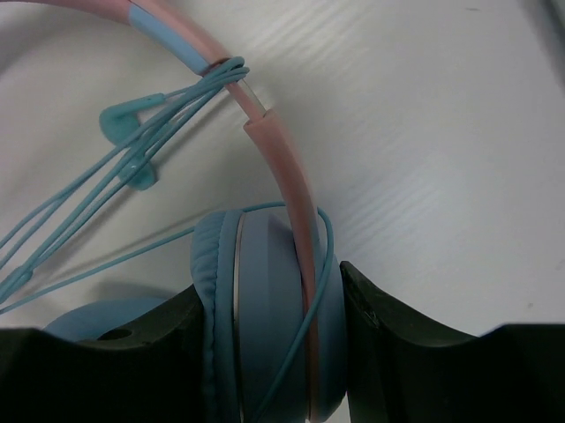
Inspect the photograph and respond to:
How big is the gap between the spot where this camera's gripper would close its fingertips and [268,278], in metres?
0.051

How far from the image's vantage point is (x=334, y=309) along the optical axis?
4.05 inches

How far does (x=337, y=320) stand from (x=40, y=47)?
0.164m

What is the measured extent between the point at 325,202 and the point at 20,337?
0.142 m

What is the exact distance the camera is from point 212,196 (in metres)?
0.167

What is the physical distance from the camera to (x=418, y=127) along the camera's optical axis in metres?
0.157

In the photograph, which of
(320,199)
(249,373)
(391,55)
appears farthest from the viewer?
(320,199)

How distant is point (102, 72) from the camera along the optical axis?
15.0 centimetres

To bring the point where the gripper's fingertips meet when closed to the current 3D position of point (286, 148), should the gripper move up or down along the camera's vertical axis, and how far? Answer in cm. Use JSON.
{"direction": "up", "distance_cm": 4.2}

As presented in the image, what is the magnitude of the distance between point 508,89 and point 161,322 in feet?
0.546

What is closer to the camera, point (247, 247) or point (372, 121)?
point (247, 247)

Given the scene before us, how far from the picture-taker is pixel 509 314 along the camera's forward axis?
0.616 feet

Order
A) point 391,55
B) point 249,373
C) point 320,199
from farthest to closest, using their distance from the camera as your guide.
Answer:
1. point 320,199
2. point 391,55
3. point 249,373

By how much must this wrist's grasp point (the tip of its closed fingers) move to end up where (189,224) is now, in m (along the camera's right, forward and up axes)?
(-0.046, 0.023, 0.018)

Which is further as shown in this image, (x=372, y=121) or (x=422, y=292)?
(x=422, y=292)

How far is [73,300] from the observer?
0.607 ft

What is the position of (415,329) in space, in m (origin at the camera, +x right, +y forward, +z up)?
(0.028, 0.075, -0.025)

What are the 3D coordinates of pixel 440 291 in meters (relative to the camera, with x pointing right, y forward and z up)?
(0.082, 0.183, -0.041)

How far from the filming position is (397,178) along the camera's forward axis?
0.164 meters

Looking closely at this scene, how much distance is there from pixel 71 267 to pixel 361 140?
159 mm

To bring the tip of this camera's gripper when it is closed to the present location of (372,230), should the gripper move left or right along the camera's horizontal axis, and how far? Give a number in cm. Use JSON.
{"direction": "right", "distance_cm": 4.4}

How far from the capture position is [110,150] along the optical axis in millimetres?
159

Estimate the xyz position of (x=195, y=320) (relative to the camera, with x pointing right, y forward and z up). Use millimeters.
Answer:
(-22, 85, -26)

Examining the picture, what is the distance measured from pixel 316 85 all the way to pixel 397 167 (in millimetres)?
54

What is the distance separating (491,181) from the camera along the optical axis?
165 millimetres

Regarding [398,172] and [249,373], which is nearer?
[249,373]

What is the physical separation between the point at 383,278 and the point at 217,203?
0.306ft
